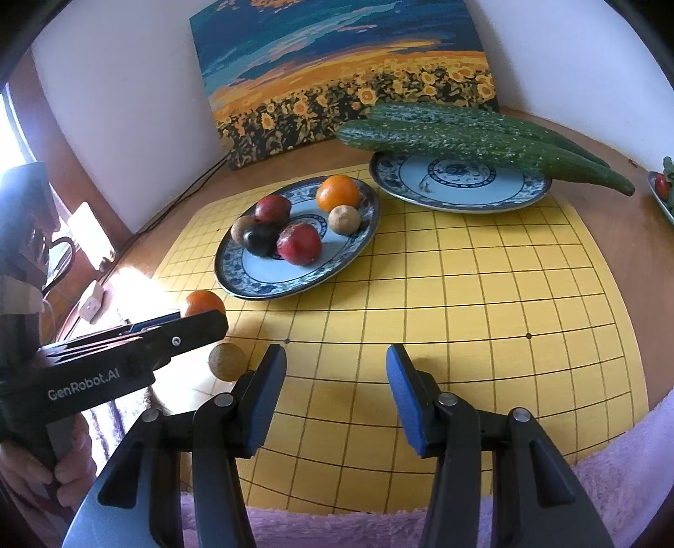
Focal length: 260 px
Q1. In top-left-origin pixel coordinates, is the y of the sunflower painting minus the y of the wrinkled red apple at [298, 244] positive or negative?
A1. negative

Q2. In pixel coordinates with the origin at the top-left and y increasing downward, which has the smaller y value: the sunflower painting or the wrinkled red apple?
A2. the sunflower painting

